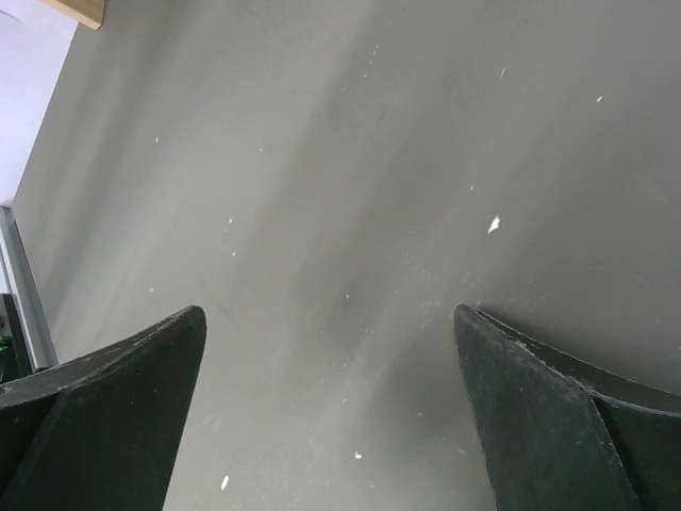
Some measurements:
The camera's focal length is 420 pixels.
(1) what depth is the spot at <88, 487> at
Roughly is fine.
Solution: 0.08 m
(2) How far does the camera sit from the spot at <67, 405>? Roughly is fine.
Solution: 0.07 m
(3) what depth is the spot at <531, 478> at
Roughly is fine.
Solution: 0.09 m
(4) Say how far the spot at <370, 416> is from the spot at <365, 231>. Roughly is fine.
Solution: 0.08 m
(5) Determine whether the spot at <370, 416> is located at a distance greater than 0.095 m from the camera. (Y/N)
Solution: Y
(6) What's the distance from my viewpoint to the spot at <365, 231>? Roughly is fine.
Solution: 0.19 m
